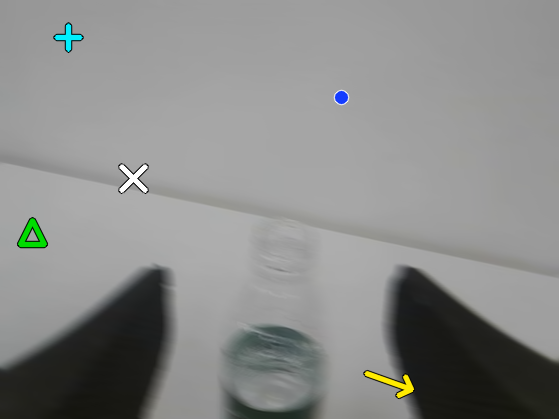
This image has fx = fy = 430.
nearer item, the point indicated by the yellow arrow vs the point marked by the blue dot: the point indicated by the yellow arrow
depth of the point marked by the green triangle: 497 millimetres
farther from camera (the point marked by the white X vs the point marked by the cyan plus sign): the point marked by the white X
